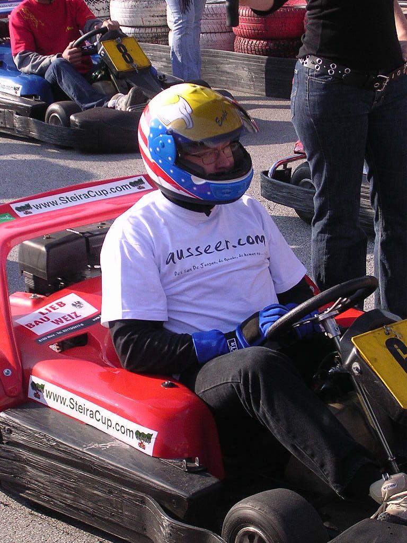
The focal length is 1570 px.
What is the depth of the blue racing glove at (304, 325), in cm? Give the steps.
Opposite edges: (285, 306), (321, 332)
True span ≈ 12.0 cm
Span in pixels = sqrt((321 - 285)^2 + (332 - 306)^2) = 44 px
Distance from the camera = focal length * true span / span in pixels = 1570 * 12.0 / 44 = 428.2 cm
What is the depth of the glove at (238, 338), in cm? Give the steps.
Opposite edges: (193, 344), (292, 308)
True span ≈ 27.0 cm
Span in pixels = sqrt((292 - 193)^2 + (344 - 308)^2) = 105 px
Distance from the camera = focal length * true span / span in pixels = 1570 * 27.0 / 105 = 403.7 cm
